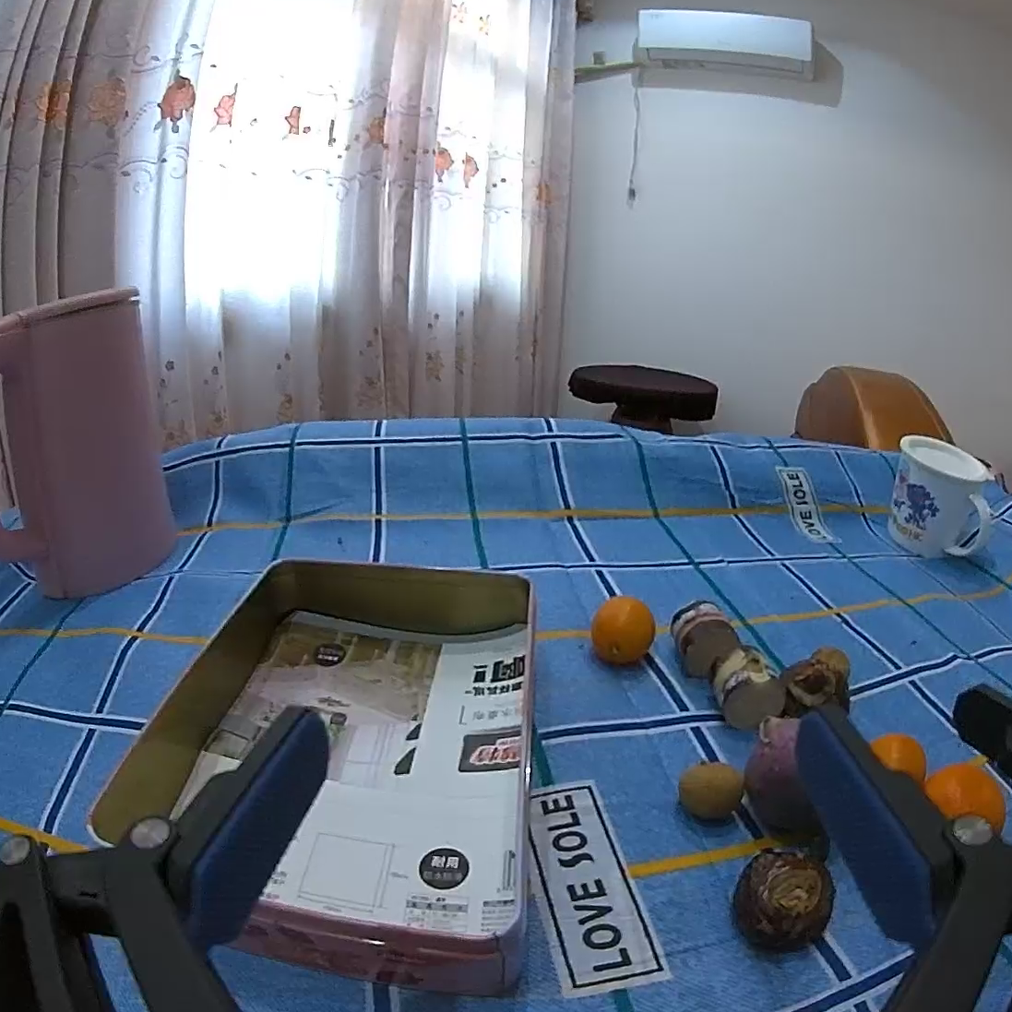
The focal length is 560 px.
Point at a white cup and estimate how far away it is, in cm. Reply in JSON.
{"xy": [936, 488], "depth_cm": 43.1}
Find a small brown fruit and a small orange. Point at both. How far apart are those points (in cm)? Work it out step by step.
Small brown fruit: at (711, 788), depth ~ 20.6 cm
Small orange: at (624, 629), depth ~ 29.7 cm
Gap across the image ~ 5.9 cm
Depth gap = 29.7 - 20.6 = 9.1 cm
Distance = sqrt(gap across the image**2 + depth gap**2) = sqrt(5.9**2 + 9.1**2) = 10.8 cm
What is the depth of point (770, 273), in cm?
219.2
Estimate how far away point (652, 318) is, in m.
2.450
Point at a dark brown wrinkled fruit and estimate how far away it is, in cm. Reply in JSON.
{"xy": [783, 896], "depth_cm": 15.6}
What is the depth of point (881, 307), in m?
2.071
